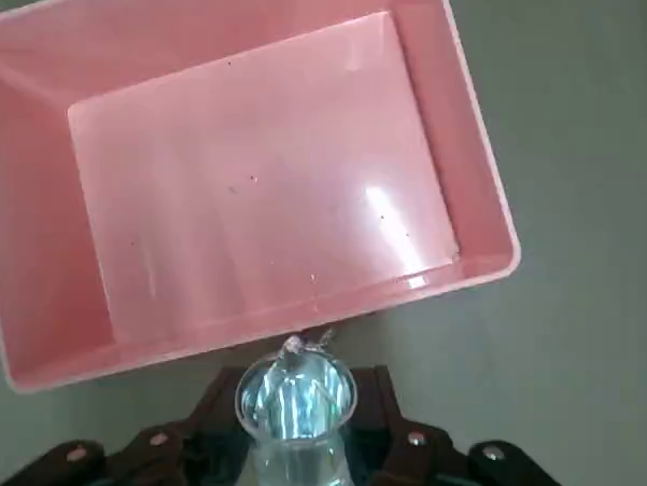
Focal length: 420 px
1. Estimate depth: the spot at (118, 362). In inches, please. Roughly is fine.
10 in from the camera.
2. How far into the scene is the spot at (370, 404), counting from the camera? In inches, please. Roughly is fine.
It's about 5 in away.
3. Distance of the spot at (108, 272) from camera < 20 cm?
nope
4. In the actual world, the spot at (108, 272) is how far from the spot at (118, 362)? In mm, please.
I get 122 mm.
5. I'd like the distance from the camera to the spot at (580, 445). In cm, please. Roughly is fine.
Roughly 32 cm from the viewpoint.
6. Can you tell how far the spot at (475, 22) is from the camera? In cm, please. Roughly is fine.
About 35 cm from the camera.
